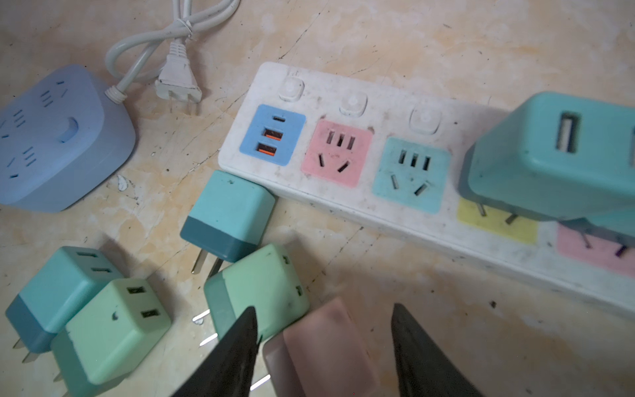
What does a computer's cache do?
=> It keeps frequently used data close at hand so it can be accessed faster.
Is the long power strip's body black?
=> No, it's white.
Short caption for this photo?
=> Charger plugs around a power strip
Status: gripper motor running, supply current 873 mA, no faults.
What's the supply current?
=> 873 mA
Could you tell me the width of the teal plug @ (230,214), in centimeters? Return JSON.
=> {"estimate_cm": 4.5}
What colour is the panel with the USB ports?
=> The panel with the USB ports is blue.
